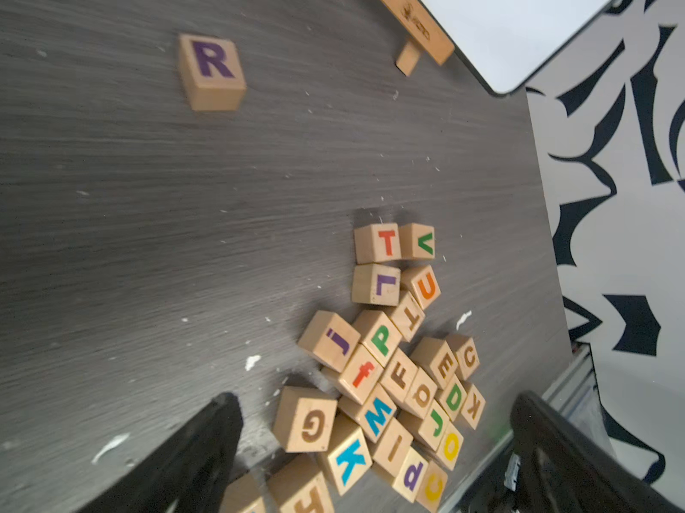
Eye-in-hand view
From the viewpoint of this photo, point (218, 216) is twenty centimetres away.
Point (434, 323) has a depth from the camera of thirty-one centimetres.
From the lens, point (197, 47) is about eighteen centimetres away.
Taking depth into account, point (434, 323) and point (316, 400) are sixteen centimetres apart.
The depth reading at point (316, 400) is twenty centimetres.
